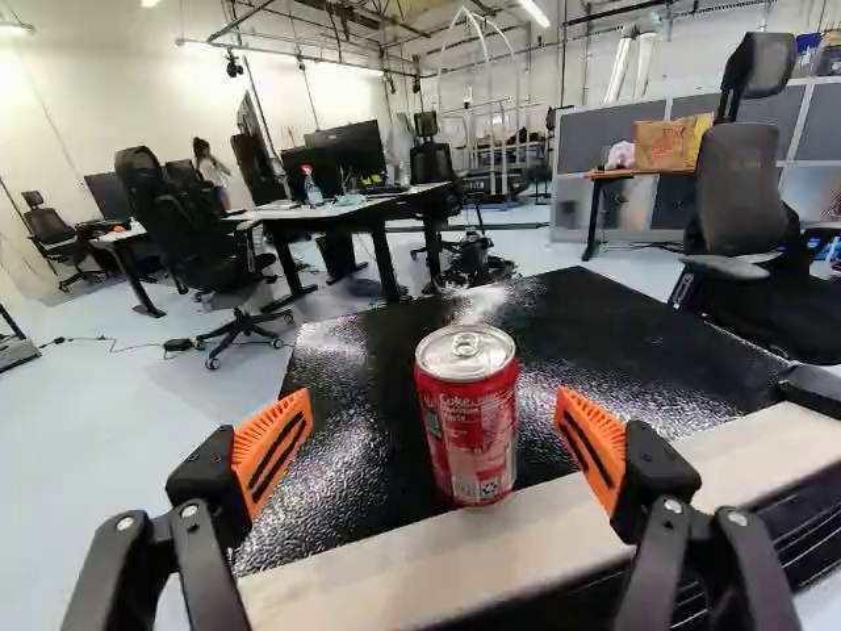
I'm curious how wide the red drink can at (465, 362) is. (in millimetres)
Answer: Looks like 50mm.
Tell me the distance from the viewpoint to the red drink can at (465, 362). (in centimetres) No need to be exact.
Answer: 16cm from the camera.
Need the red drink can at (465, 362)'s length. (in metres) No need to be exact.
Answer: It measures roughly 0.11m.
